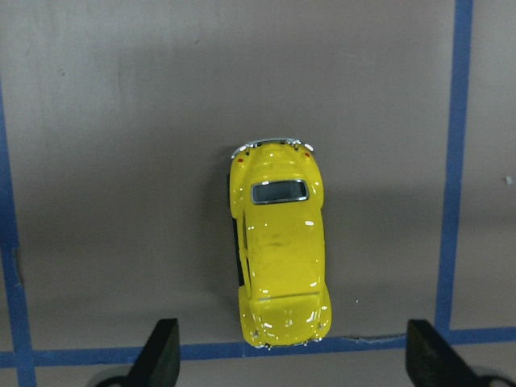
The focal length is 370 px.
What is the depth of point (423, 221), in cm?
21.1
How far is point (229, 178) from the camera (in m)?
0.192
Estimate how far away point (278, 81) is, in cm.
19.2
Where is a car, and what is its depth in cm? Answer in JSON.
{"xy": [276, 189], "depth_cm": 17.4}
